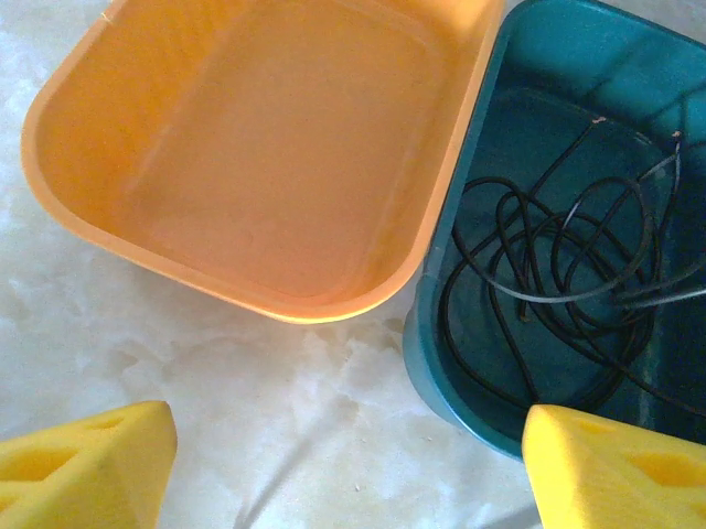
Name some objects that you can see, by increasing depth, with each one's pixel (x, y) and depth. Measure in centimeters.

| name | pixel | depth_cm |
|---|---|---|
| orange plastic bin | [295, 161] | 24.5 |
| black cable | [600, 299] | 24.7 |
| teal plastic bin | [556, 66] | 26.6 |

